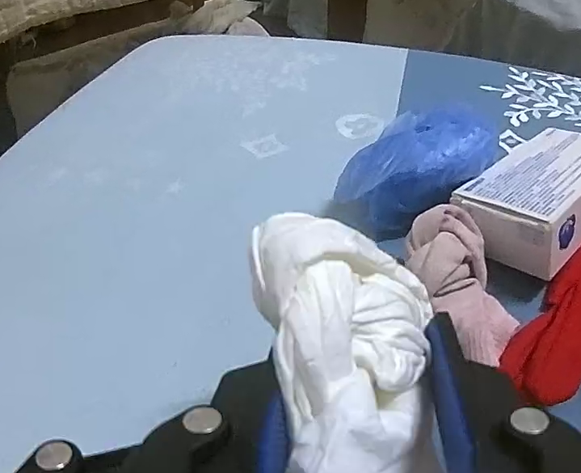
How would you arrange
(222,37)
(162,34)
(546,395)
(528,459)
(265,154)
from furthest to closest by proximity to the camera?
(162,34) > (222,37) > (265,154) > (546,395) > (528,459)

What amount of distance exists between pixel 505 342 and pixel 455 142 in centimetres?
10.3

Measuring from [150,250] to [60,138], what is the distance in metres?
0.16

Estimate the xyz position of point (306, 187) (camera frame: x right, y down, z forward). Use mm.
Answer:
(9, -28, 283)

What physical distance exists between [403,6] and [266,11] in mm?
1541

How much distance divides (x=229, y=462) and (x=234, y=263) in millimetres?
168

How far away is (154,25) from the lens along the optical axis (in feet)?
6.18

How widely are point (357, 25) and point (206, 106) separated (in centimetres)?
44.3

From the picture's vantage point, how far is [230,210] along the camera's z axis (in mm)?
272

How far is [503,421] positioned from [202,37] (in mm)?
479

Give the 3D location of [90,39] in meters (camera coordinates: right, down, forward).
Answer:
(-0.868, -0.804, 1.866)

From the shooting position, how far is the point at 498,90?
0.36 metres

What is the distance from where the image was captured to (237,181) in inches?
11.44

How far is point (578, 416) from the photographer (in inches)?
6.52

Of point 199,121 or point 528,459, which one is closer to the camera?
point 528,459

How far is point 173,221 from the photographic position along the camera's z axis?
0.27 meters

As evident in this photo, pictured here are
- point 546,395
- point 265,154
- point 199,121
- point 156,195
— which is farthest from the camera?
point 199,121

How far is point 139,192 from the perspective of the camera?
288 mm

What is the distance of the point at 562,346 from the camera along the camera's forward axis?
0.543 feet

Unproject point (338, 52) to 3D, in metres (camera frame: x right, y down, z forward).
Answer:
(0.040, -0.165, 0.424)

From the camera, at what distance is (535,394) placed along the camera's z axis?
0.16 m

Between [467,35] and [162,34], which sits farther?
[162,34]

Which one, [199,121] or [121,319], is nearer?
[121,319]
